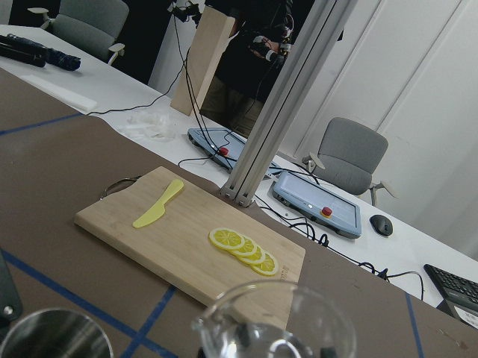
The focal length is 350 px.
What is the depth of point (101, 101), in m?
1.134
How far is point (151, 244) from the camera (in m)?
0.492
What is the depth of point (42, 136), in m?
0.638
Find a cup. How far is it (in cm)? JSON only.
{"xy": [52, 335], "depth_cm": 18.4}
